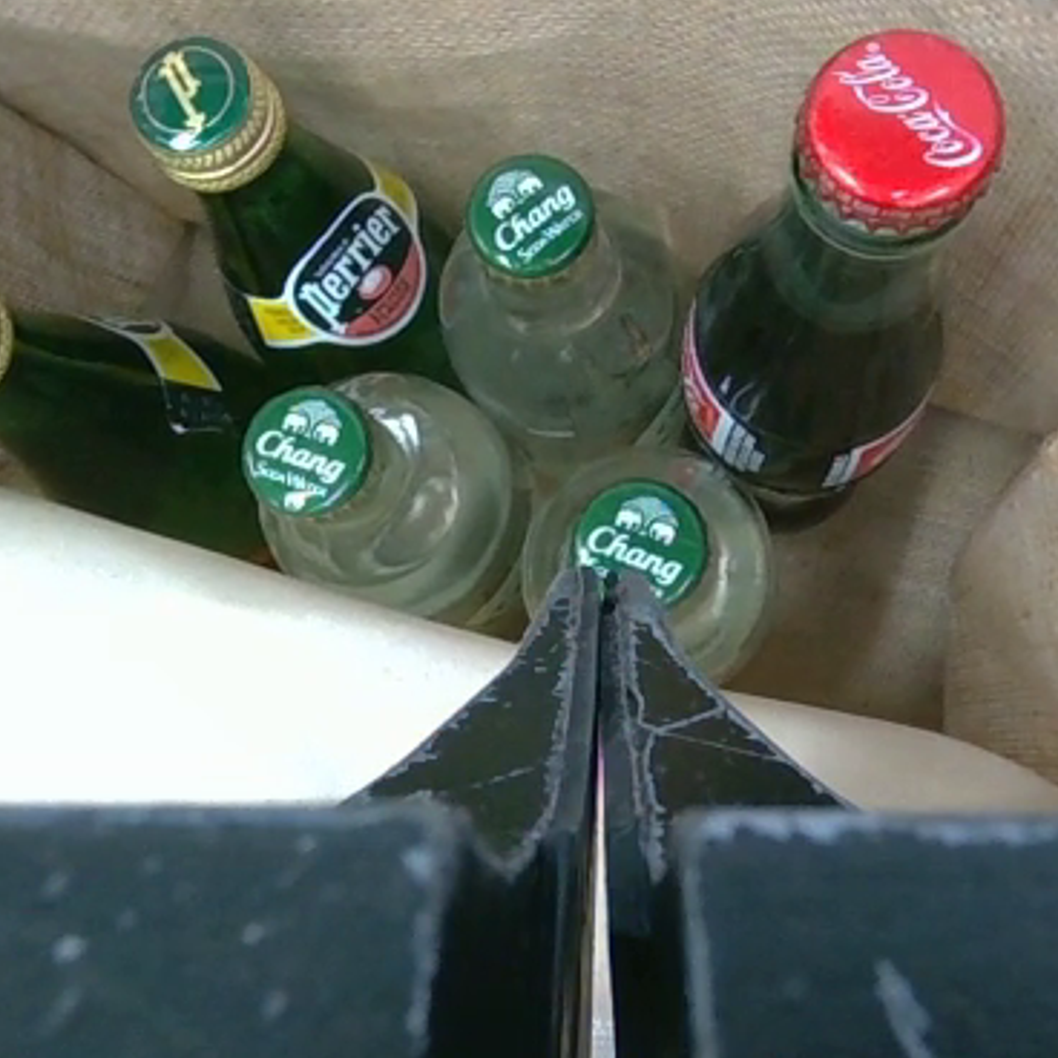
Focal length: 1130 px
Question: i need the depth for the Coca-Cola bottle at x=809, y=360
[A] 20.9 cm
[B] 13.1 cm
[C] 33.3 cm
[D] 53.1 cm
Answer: [A]

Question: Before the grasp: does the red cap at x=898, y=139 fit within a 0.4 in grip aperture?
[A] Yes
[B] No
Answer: [B]

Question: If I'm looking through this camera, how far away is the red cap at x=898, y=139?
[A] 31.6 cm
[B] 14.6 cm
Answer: [B]

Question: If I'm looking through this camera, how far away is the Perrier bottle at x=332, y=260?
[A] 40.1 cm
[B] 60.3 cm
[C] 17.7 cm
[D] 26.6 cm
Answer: [D]

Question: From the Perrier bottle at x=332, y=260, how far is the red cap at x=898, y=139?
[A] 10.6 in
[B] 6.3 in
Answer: [B]

